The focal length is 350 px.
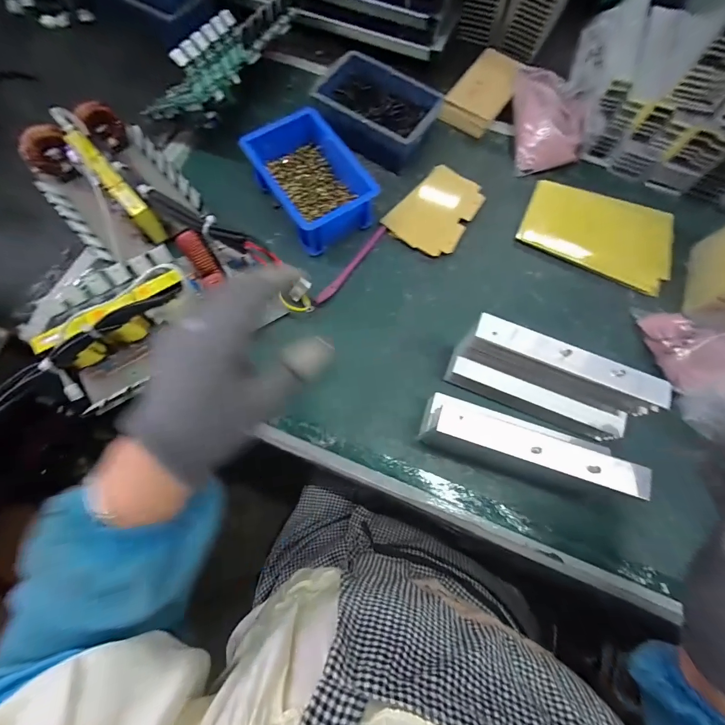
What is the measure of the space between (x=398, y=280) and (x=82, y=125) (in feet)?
1.29

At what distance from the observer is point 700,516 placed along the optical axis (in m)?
0.32

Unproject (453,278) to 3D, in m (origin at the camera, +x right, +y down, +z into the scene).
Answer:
(0.106, -0.097, 0.410)

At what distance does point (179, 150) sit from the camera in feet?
1.49

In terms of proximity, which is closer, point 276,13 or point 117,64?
point 276,13

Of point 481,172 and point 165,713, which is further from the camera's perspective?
point 481,172

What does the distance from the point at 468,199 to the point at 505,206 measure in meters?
0.05

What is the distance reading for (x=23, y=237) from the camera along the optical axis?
0.43m

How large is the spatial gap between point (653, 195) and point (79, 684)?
2.365 feet

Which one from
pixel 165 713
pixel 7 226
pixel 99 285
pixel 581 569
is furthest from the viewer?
pixel 7 226

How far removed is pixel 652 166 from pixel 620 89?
0.337 ft

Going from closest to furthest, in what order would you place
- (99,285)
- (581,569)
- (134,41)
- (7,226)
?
(581,569)
(99,285)
(7,226)
(134,41)

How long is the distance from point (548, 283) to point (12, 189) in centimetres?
68.7

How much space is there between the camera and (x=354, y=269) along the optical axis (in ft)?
1.36

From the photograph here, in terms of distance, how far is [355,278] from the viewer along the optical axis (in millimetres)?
414

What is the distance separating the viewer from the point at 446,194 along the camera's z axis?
440 mm

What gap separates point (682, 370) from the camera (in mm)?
364

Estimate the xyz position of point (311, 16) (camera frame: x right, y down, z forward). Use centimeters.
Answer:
(-7.1, -48.5, 49.6)

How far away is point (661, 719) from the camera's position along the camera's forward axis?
0.26 m

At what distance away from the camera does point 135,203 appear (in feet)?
1.22

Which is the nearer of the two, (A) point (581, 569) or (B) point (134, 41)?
(A) point (581, 569)

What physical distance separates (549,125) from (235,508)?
3.657ft

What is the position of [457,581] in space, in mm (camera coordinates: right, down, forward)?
(100, 230, 371)
